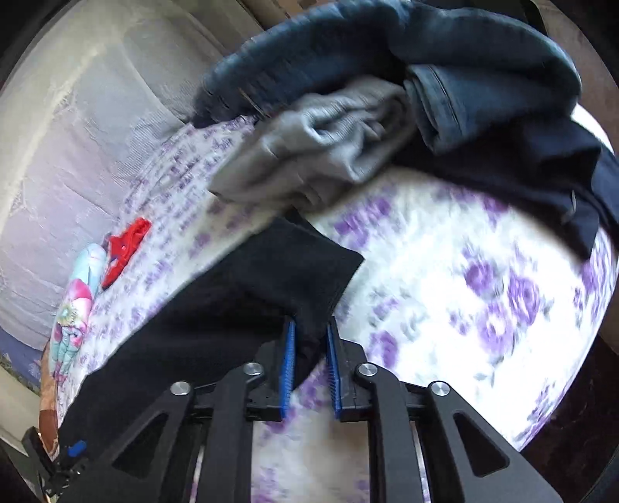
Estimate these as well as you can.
The depth gap between pixel [344, 442] and the farther pixel [212, 231] is 176 mm.
Checking pixel [402, 156] against pixel [220, 151], the farther from the camera turns out to be pixel [220, 151].
Along the camera's viewing axis, pixel [374, 94] is 146 mm out.
The camera depth at pixel [430, 312] is 101 mm.
As the crow flies, pixel [275, 63] to pixel [344, 442] is 247 mm.
